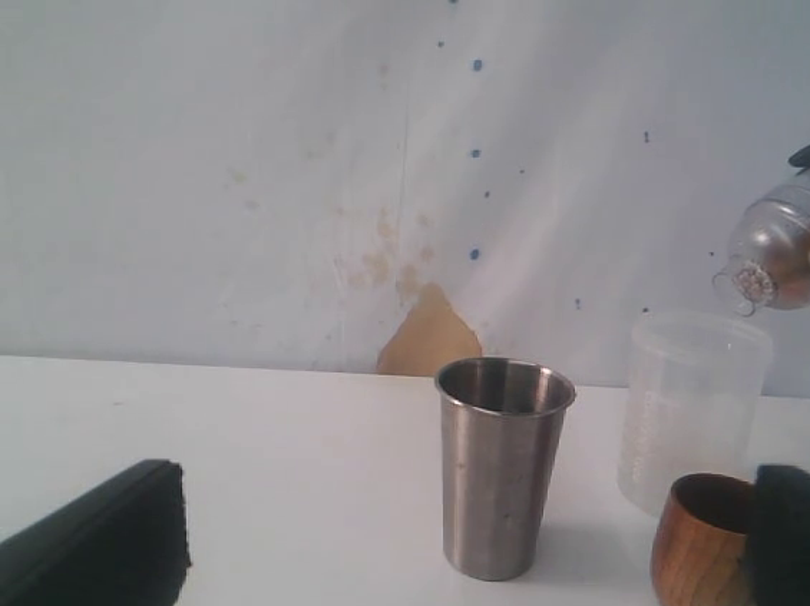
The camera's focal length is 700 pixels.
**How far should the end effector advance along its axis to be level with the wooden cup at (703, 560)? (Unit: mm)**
Estimated 216mm.

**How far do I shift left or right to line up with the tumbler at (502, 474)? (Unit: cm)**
Roughly 2.5cm right.

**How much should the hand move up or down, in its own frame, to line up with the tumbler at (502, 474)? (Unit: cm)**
It's 16.2cm down in the gripper's frame.

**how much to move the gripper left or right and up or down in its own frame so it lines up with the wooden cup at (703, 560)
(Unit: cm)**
Go 13.3cm right and 19.2cm down.

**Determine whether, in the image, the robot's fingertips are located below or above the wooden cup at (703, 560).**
In the image, the robot's fingertips are above the wooden cup at (703, 560).

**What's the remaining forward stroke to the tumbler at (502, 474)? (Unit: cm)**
Around 25.4cm to go.

